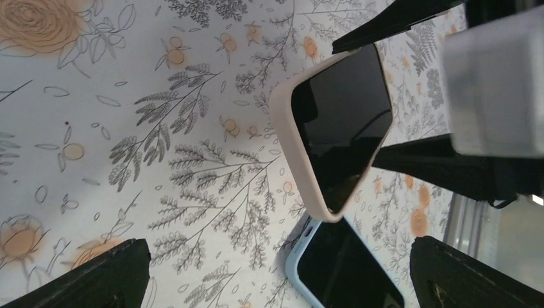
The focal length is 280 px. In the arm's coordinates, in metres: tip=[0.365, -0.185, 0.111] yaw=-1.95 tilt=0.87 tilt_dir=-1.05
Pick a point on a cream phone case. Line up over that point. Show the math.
Cream phone case: at (282, 118)
Spot straight below the gripper: (184, 235)
Gap right in the picture ≈ 0.013 m
Gap up in the picture ≈ 0.055 m
Picture right, in the arm's axes = (cos(yaw), sin(yaw)) = (cos(-1.95), sin(-1.95)) = (-0.370, -0.929)
Picture up, in the arm's axes = (-sin(yaw), cos(yaw)) = (0.929, -0.370)
Move = gap right × picture right + gap up × picture up = 0.013 × (-0.370, -0.929) + 0.055 × (0.929, -0.370) = (0.046, -0.032) m
New position = tip + move = (0.365, -0.185) + (0.046, -0.032) = (0.411, -0.217) m
Distance to move = √(0.046² + (-0.032)²) = 0.056 m
Lined up before the move (within 0.02 m)? 0.056 ≥ 0.02, so no
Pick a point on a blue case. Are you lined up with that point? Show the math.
Blue case: at (293, 258)
Spot straight below the gripper: (184, 235)
Gap right in the picture ≈ 0.081 m
Gap up in the picture ≈ -0.020 m
Picture right, in the arm's axes = (cos(yaw), sin(yaw)) = (cos(-1.95), sin(-1.95)) = (-0.370, -0.929)
Picture up, in the arm's axes = (-sin(yaw), cos(yaw)) = (0.929, -0.370)
Move = gap right × picture right + gap up × picture up = 0.081 × (-0.370, -0.929) + (-0.020) × (0.929, -0.370) = (-0.049, -0.068) m
New position = tip + move = (0.365, -0.185) + (-0.049, -0.068) = (0.316, -0.253) m
Distance to move = √((-0.049)² + (-0.068)²) = 0.084 m
Lined up (within 0.02 m)? 0.084 ≥ 0.02, so no
